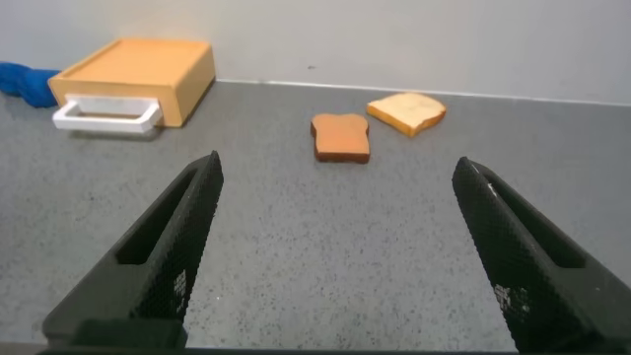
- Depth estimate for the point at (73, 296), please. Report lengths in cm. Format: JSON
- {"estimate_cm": 6.7}
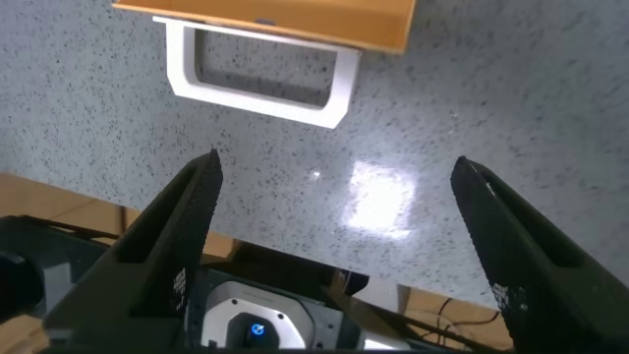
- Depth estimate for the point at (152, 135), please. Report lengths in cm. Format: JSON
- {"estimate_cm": 31.2}
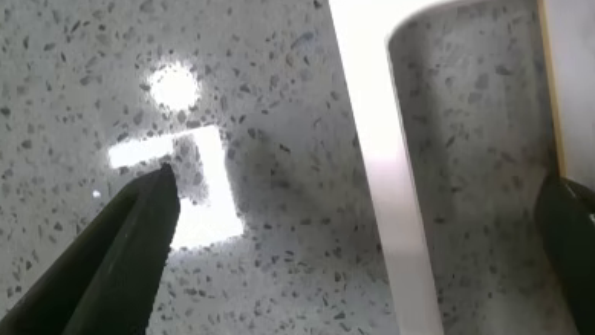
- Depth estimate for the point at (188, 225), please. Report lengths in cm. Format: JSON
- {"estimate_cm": 17.0}
